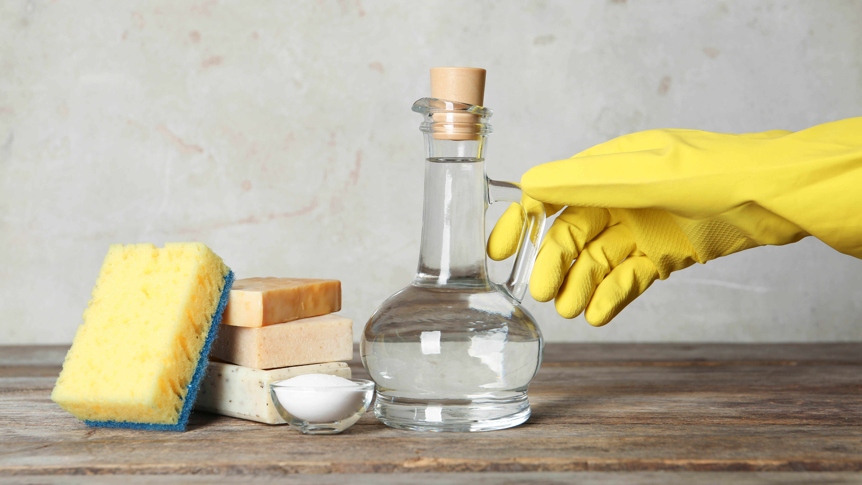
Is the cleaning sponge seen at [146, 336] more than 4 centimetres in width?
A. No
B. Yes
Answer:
B
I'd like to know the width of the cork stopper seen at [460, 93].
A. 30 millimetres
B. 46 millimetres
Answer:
A
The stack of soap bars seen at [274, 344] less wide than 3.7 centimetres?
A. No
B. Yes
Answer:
A
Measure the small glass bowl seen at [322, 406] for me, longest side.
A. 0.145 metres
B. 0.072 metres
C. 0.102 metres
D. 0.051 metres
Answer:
D
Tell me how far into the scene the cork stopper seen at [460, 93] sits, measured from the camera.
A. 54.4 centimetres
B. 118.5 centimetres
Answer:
A
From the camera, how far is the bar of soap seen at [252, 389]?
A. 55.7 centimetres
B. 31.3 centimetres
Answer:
A
